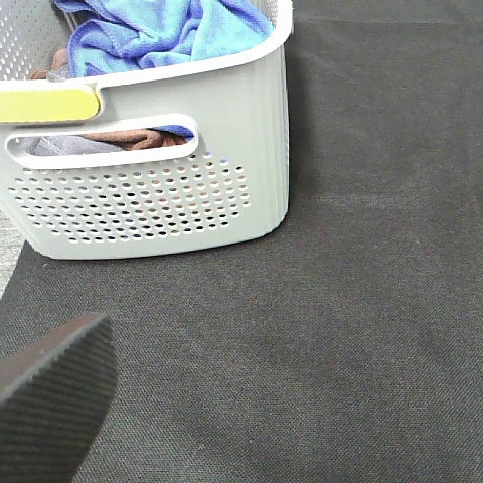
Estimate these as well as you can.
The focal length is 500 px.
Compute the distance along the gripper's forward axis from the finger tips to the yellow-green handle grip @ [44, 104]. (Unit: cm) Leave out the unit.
19.4
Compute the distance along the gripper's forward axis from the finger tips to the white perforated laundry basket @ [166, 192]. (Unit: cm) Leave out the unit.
25.6
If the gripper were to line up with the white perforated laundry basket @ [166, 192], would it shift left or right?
left
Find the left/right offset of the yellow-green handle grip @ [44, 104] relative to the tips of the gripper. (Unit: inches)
left by 6.0
